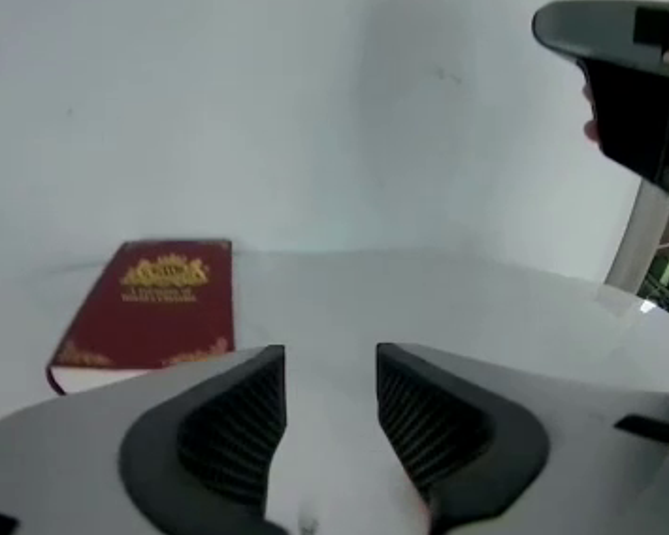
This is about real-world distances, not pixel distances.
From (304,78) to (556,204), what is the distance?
636 millimetres

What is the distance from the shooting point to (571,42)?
0.094 metres

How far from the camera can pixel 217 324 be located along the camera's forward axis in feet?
0.823

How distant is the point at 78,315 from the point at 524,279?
0.640 m

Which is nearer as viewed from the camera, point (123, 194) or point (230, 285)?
point (230, 285)

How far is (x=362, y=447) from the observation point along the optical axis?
0.724 feet

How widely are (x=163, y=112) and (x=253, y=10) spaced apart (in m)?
0.184

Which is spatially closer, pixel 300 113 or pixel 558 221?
pixel 300 113

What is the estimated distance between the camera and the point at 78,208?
339 mm

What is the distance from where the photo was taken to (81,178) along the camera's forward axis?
1.049ft

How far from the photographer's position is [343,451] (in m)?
0.216

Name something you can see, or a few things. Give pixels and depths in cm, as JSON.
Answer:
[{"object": "red book", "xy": [151, 306], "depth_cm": 25.4}]

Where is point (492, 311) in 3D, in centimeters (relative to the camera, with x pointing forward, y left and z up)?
(38.6, -22.5, -7.0)

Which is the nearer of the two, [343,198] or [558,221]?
[343,198]

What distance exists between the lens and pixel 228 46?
284 mm

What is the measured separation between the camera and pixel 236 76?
0.308 meters

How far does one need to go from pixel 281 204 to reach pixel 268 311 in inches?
6.59

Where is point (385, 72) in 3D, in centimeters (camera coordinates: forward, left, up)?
(35.0, -7.7, 28.2)
